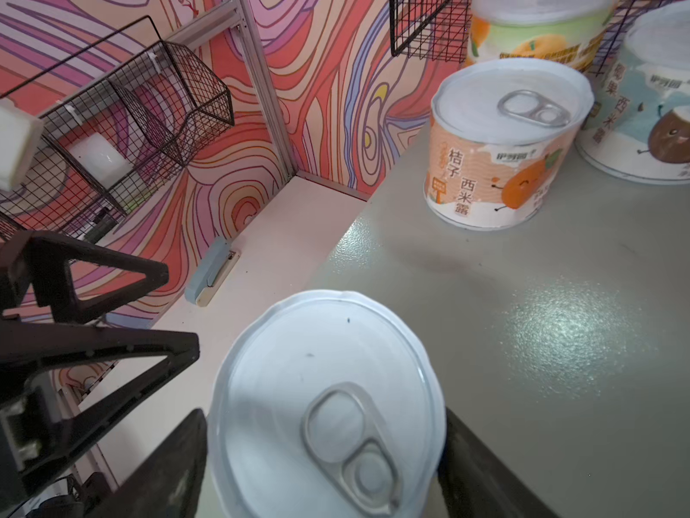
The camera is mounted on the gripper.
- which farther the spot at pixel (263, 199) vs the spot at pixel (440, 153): spot at pixel (263, 199)
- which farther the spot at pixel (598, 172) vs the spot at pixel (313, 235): spot at pixel (313, 235)
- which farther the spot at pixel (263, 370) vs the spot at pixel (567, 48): spot at pixel (567, 48)
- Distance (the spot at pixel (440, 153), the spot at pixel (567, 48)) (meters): 0.09
